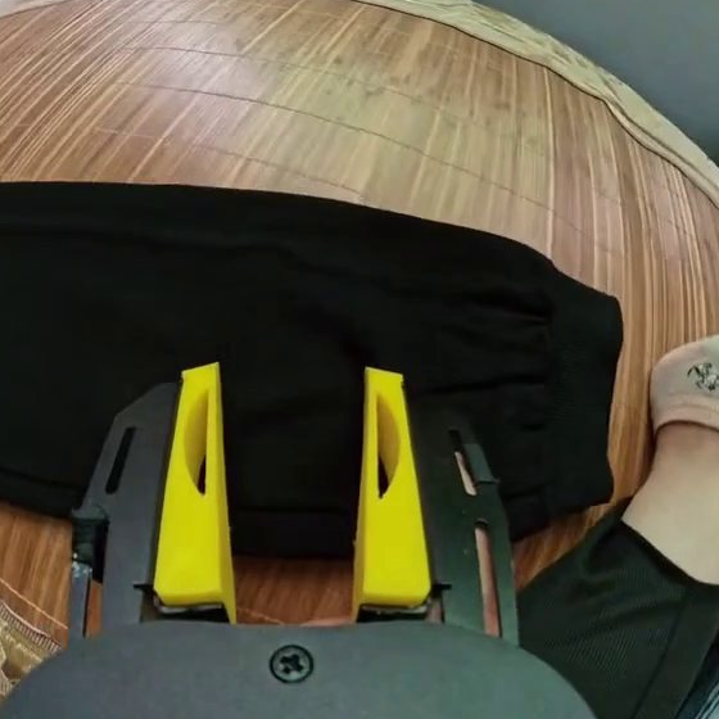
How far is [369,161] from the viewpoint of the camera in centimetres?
23.3

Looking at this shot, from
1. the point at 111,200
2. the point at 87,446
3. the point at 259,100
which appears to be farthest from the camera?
the point at 259,100

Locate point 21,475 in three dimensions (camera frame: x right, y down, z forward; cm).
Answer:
(-18.3, 6.2, 13.0)

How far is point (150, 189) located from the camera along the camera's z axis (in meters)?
0.19

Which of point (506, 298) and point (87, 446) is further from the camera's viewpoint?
point (506, 298)

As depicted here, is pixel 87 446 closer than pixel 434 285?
Yes

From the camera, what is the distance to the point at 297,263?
19.2 cm

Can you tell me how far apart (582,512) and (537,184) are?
244 mm

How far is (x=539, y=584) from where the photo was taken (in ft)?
0.58

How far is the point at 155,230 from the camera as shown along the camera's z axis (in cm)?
18.2

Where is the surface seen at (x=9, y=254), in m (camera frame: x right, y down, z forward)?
(-0.228, -0.077, 0.158)

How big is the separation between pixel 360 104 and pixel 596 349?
248 mm

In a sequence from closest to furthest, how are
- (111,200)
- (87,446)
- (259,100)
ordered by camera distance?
(87,446) → (111,200) → (259,100)

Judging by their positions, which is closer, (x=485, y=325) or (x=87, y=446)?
(x=87, y=446)

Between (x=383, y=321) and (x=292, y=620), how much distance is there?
0.16 meters

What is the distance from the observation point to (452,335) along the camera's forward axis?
0.646 ft

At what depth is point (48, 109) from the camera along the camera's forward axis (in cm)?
20.3

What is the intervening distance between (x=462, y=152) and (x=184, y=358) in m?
0.25

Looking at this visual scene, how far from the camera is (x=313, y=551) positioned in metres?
0.16

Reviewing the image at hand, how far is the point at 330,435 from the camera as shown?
0.17m

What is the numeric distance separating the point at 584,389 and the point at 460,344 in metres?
0.09

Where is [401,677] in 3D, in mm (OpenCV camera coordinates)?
(8, 46, 40)

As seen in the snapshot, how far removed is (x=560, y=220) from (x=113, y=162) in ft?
1.12
